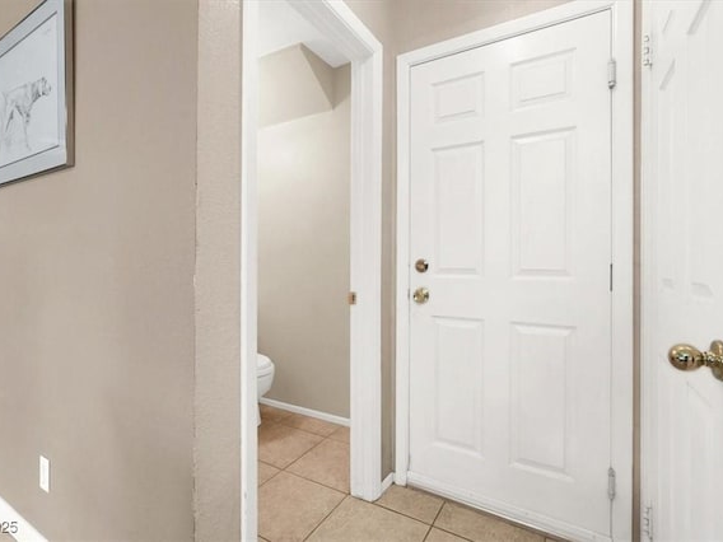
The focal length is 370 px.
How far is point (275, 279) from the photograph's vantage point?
288 cm

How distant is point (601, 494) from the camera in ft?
4.68

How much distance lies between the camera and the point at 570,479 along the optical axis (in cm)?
148

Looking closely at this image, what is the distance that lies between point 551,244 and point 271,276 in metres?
2.02

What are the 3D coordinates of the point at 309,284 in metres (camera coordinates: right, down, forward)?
(-0.38, 0.10, 2.73)

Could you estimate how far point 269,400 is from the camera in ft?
9.56

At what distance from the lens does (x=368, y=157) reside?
1710 mm

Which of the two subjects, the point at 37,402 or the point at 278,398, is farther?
the point at 278,398

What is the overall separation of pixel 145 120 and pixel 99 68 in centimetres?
30

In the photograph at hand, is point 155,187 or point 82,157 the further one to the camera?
point 82,157

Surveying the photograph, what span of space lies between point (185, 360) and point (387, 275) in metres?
1.09

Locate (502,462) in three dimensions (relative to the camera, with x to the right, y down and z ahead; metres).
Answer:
(0.60, 0.81, 1.61)

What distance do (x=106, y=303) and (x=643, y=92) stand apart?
74.2 inches

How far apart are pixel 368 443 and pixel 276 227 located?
175 cm

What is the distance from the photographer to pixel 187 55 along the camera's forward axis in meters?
0.89

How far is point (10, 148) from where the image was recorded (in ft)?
4.55

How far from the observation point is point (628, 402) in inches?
54.2

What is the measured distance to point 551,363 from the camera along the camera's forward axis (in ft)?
4.96

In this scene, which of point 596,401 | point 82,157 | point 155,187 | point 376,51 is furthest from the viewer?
point 376,51

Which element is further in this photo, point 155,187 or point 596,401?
point 596,401

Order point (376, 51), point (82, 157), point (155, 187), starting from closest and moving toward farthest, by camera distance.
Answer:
point (155, 187)
point (82, 157)
point (376, 51)

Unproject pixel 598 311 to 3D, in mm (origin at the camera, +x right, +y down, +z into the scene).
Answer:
(889, 150, 1427)

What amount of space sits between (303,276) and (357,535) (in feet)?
5.47
